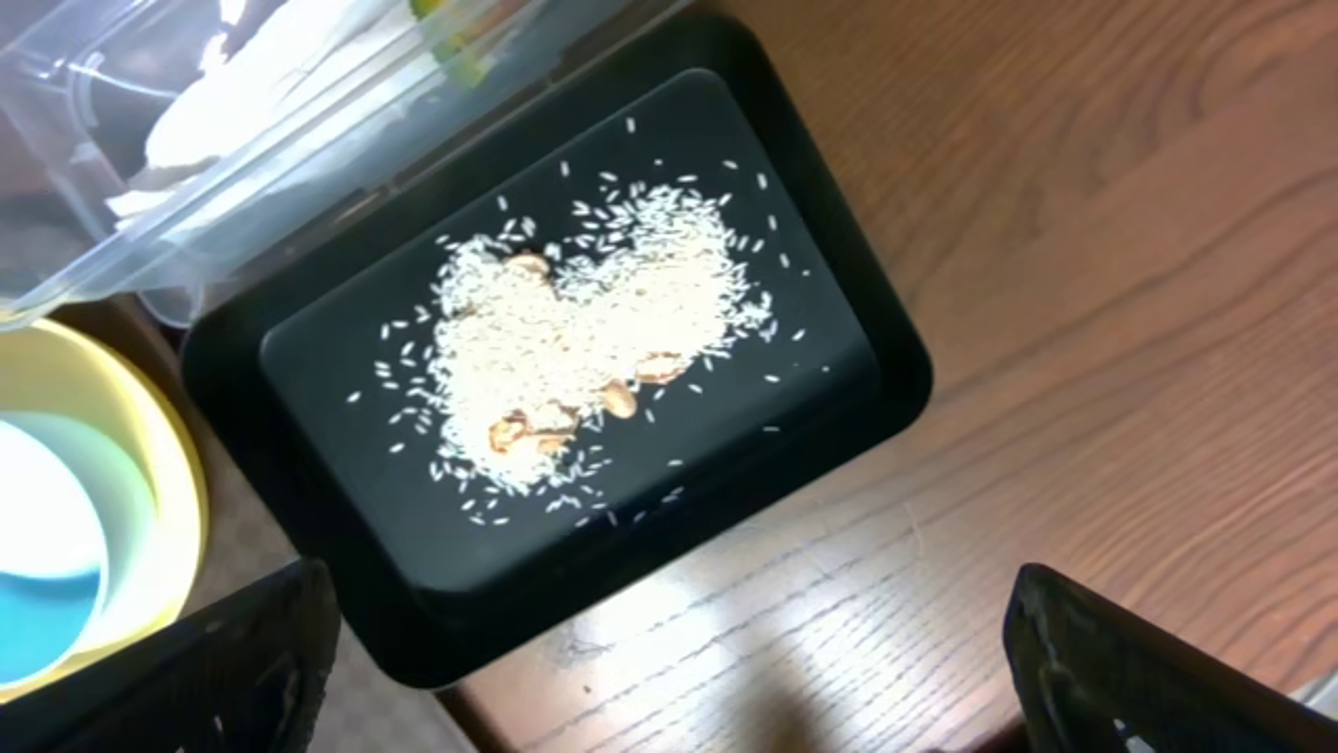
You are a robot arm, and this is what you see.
> The black tray near column 452, row 586 doesn't move. Which way, right or left, does the yellow plate near column 67, row 377 need to travel in the image to reach it?
right
> Is the black tray near column 452, row 586 narrow enough to go between the gripper's fingers at their full opening of 10 centimeters? Answer yes or no.
no
> On the screen, to get to the yellow plate near column 67, row 377, which vertical direction does the black tray near column 452, row 586 need to take?
up
